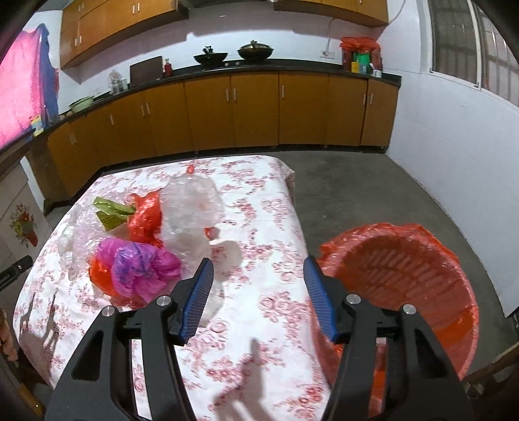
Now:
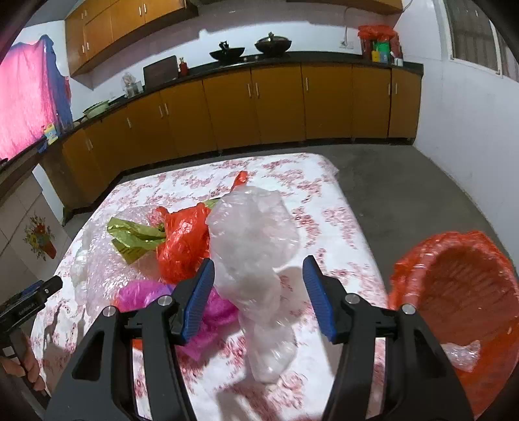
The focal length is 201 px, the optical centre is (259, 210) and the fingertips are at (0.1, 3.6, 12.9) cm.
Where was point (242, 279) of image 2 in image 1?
[179, 234]
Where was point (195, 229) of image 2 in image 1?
[155, 204]
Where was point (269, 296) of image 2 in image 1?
[199, 250]
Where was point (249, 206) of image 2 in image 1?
[189, 186]
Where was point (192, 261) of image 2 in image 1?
[152, 227]
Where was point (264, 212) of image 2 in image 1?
[200, 192]
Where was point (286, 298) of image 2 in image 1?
[220, 262]
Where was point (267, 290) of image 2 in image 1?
[198, 245]
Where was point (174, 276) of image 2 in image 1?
[138, 238]
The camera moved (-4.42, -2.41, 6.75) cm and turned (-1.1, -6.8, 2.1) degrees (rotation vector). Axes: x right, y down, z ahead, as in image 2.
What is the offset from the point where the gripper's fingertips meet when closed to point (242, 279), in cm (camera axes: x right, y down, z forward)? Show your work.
Match in image 1: (179, 234)
Lens distortion: small
Without the rotation = (179, 234) rotated by (1.1, 6.8, -2.1) degrees = (206, 232)
Disparity in y = 232 - 279 = -47 px
Pixels from centre = 232 - 210 = 22 px
Depth = (focal length * move down - pixels from centre * move ahead) / disparity = (201 * (-2.41) - 22 * 6.75) / (-47) = (-484.41 - 148.5) / (-47) = -632.91 / (-47) = 13.5 cm
Right of the camera: about -1.2 cm
Down from the camera: about 4.8 cm
Offset = (right, down, depth) - fingertips = (-1.2, 4.8, 13.5) - (0.1, 3.6, 12.9) = (-1.3, 1.2, 0.6) cm
Between the fingers? maybe
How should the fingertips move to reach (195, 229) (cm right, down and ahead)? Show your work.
Match in image 1: (155, 204)
Lens distortion: noticeable, but triangulation still works here
Without the rotation = (155, 204) rotated by (1.1, 6.8, -2.1) degrees = (183, 204)
Disparity in y = 204 - 229 = -25 px
Pixels from centre = 204 - 210 = -6 px
Depth = (focal length * move down - pixels from centre * move ahead) / disparity = (201 * (-2.41) - (-6) * 6.75) / (-25) = (-484.41 - (-40.5)) / (-25) = -443.91 / (-25) = 17.8 cm
Right of the camera: about -5.9 cm
Down from the camera: about 1.7 cm
Offset = (right, down, depth) - fingertips = (-5.9, 1.7, 17.8) - (0.1, 3.6, 12.9) = (-6.0, -1.9, 4.9) cm
Between the fingers? no
